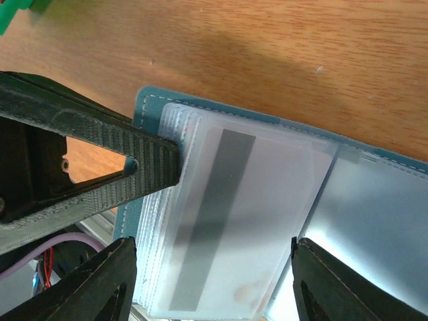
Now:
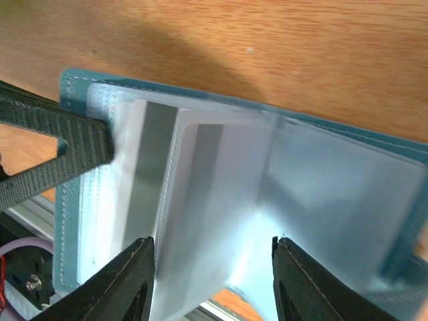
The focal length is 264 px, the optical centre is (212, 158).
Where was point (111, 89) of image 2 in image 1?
[185, 110]
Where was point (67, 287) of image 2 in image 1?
hidden
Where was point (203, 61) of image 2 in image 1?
[267, 77]
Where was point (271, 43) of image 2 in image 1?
[345, 63]
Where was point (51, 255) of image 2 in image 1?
[97, 250]
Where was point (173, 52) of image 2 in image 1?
[236, 66]
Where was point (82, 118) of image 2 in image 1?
[154, 138]
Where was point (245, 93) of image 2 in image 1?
[311, 113]
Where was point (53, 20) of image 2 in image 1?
[116, 29]
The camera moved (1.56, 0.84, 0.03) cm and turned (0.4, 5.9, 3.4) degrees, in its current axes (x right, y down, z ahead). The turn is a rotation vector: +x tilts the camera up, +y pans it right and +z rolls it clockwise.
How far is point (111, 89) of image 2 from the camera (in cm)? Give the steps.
In image 1: (185, 110)
Lens distortion: small
Corrected for the turn = (185, 110) rotated by (-0.4, -5.9, -3.4) degrees = (154, 114)
Shift in x = 154 - 111 = 43 px
Pixels from centre = 154 - 212 = -58 px
Depth = (focal length * move right - pixels from centre * move ahead) / shift = (264 * 1.56 - (-58) * 0.03) / 43 = (411.84 - (-1.74)) / 43 = 413.58 / 43 = 9.6 cm
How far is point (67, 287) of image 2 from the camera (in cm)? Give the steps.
In image 1: hidden, so can't triangulate
Depth ~ 12.4 cm
